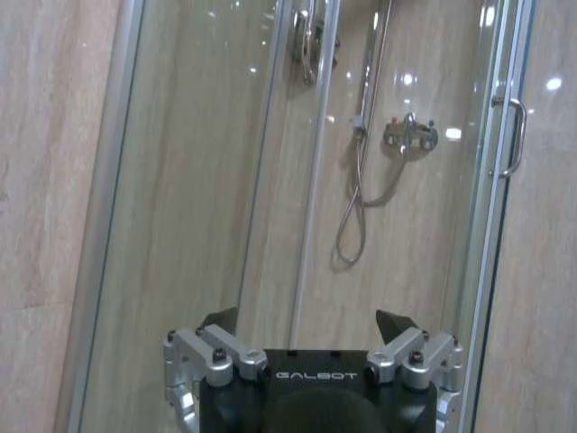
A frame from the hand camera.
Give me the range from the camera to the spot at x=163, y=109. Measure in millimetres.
757 millimetres.
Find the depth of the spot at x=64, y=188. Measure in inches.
23.1 inches.
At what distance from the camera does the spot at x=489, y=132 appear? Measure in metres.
0.816 metres.
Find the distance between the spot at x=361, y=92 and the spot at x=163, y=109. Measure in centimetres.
87.3 centimetres.
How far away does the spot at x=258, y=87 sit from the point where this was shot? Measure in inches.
47.5 inches.
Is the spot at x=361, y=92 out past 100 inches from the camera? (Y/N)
N.
